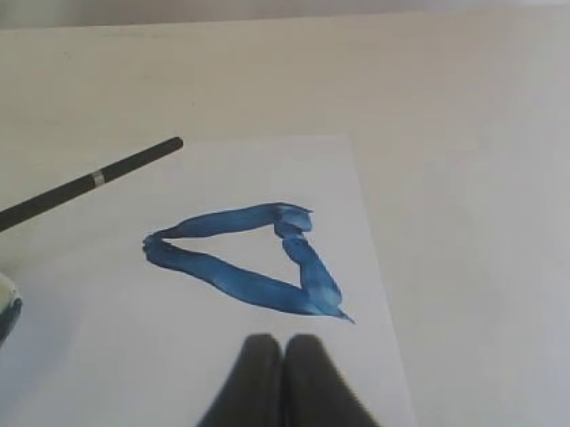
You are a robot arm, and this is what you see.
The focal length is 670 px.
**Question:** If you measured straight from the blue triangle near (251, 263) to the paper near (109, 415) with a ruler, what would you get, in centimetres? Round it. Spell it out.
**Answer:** Twelve centimetres

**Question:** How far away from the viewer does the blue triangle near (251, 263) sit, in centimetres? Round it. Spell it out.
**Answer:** Thirty-nine centimetres

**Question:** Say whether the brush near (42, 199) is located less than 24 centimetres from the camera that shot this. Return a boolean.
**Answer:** False

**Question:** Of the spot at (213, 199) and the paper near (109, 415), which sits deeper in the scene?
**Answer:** The spot at (213, 199)

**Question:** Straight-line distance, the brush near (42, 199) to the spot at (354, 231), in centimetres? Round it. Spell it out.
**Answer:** Nineteen centimetres

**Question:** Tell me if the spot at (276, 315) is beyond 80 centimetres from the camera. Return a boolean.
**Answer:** False

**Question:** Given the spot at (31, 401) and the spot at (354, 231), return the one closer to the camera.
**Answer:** The spot at (31, 401)

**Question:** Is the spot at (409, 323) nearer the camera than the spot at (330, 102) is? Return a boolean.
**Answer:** True

